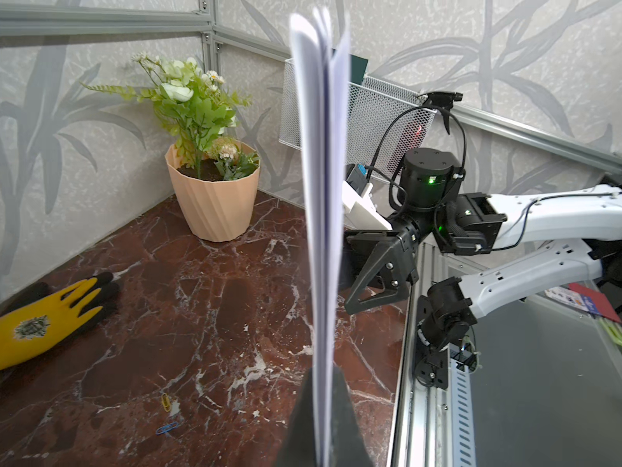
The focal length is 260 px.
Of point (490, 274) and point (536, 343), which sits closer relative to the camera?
point (490, 274)

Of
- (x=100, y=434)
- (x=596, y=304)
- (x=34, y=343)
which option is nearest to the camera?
(x=100, y=434)

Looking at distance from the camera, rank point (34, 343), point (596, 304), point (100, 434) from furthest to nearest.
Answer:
1. point (596, 304)
2. point (34, 343)
3. point (100, 434)

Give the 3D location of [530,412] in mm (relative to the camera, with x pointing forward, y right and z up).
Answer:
(491, 431, -328)

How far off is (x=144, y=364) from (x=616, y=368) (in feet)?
3.37

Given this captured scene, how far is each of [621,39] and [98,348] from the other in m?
1.05

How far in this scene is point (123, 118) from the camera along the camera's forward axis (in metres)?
0.61

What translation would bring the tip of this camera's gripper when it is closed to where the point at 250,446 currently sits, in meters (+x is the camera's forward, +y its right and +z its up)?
(0.305, -0.094, -0.249)

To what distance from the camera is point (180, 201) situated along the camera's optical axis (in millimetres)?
602

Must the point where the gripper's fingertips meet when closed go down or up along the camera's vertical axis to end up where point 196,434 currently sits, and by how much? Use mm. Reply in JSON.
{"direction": "down", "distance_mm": 229}

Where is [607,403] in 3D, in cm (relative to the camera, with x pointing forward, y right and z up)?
(52.5, 63.2, -33.9)

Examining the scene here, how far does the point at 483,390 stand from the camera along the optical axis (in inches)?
20.03

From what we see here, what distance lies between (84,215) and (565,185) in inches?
43.17

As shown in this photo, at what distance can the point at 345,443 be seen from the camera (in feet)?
0.20

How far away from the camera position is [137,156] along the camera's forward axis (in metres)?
0.67

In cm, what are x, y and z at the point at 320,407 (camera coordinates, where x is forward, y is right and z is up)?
(6.7, 0.3, -4.1)

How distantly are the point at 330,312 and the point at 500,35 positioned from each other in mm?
696

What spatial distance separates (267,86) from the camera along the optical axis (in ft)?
2.43

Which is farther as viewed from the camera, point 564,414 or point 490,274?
point 564,414

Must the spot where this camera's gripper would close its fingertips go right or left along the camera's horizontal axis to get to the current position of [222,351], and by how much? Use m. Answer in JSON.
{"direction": "left", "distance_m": 0.166}

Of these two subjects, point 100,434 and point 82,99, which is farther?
point 82,99

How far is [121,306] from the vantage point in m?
0.52

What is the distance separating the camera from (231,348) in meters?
0.50

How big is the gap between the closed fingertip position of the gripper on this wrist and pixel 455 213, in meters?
0.32

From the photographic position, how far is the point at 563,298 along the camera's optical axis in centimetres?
72.6

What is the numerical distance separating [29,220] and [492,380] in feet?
3.12

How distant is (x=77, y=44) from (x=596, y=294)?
142.2cm
